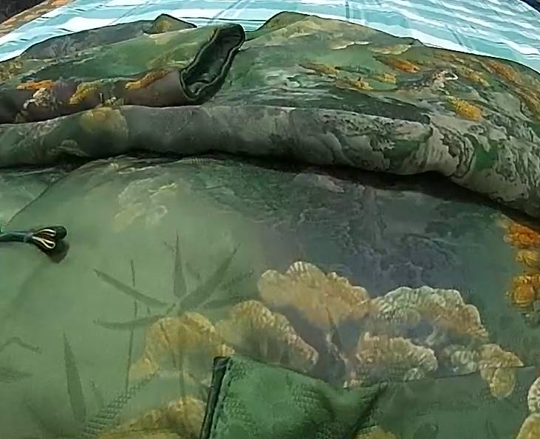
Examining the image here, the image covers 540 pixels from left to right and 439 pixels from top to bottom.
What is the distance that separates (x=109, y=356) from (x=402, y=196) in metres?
0.12

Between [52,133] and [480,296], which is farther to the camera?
[52,133]

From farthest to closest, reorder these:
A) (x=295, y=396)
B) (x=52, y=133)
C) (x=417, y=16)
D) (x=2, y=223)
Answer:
(x=417, y=16) > (x=52, y=133) > (x=2, y=223) > (x=295, y=396)

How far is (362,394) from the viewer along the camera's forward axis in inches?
4.32

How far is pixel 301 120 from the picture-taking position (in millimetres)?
195

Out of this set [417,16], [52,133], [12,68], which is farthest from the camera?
[417,16]

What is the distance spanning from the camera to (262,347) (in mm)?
120

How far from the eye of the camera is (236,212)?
160 millimetres

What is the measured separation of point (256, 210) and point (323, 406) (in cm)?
7.7

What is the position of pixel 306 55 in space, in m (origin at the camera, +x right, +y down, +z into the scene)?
(0.027, -0.111, 0.293)

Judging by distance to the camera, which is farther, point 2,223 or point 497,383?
point 2,223

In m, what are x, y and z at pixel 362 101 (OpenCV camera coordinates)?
(0.046, -0.059, 0.215)

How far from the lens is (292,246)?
148 millimetres

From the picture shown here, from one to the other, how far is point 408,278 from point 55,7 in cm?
103.2

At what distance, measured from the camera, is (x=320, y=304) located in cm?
13.2

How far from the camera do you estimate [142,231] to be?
0.496ft

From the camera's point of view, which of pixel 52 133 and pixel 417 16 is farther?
pixel 417 16

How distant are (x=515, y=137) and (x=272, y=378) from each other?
0.519 feet

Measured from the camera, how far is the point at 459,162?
17.7 centimetres

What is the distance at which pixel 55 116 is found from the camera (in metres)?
0.23

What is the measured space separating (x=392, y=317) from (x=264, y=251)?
0.149ft

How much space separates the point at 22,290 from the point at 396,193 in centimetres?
14.2

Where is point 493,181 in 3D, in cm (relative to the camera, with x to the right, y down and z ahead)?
(9.4, -2.0, 17.6)
